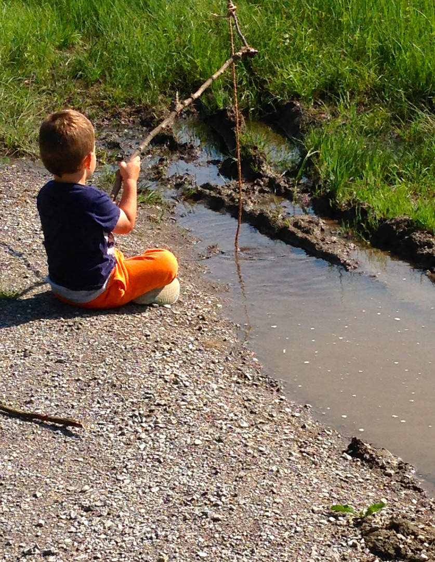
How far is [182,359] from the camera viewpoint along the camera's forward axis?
4590 millimetres

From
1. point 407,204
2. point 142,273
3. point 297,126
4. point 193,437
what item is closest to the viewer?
point 193,437

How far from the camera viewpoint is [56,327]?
468 centimetres

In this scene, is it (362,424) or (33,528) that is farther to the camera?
(362,424)

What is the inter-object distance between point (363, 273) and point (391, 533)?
9.71ft

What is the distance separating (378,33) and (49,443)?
654cm

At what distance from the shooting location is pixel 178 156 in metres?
8.04

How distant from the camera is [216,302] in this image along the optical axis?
559cm

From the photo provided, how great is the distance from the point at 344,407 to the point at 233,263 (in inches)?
76.0

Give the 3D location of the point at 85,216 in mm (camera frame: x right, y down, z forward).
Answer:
(-754, -369, 4570)

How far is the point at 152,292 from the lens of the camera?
512 cm

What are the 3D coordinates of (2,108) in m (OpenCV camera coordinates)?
(-2.16, -1.73, 8.03)

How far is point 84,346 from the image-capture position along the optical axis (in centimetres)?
450

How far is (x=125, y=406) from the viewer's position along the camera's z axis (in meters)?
4.01

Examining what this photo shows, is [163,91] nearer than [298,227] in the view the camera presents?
No

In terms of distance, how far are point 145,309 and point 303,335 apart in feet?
3.43

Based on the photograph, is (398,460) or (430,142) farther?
(430,142)

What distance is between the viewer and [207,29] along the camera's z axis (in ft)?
30.4

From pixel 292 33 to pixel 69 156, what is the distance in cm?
529

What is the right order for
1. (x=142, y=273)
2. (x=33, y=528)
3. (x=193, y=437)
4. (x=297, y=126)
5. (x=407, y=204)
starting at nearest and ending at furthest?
(x=33, y=528), (x=193, y=437), (x=142, y=273), (x=407, y=204), (x=297, y=126)

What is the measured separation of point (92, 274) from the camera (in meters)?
4.75

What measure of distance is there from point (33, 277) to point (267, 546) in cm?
288

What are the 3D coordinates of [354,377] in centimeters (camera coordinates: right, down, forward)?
(83, 58, 483)
